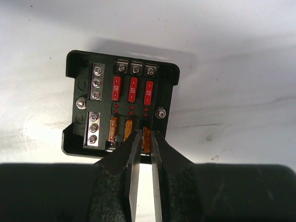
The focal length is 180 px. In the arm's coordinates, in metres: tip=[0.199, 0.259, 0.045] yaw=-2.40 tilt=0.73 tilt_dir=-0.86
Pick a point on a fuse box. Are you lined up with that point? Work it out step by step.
Fuse box: pixel (121, 104)
Going straight down, the gripper lands at: (142, 133)
Error right in the picture ≈ -0.017 m
Error up in the picture ≈ 0.024 m
Picture right, in the arm's axes = (cos(yaw), sin(yaw)) = (cos(-2.40), sin(-2.40)) = (-0.737, -0.675)
Picture up, in the arm's axes = (-sin(yaw), cos(yaw)) = (0.675, -0.737)
Move = error right · picture right + error up · picture up = -0.017 · (-0.737, -0.675) + 0.024 · (0.675, -0.737) = (0.029, -0.006) m
Goal = tip + move = (0.199, 0.259) + (0.029, -0.006) = (0.228, 0.253) m
Distance to move = √(0.029² + (-0.006)²) = 0.030 m
Lined up (within 0.02 m)? 0.030 ≥ 0.02, so no
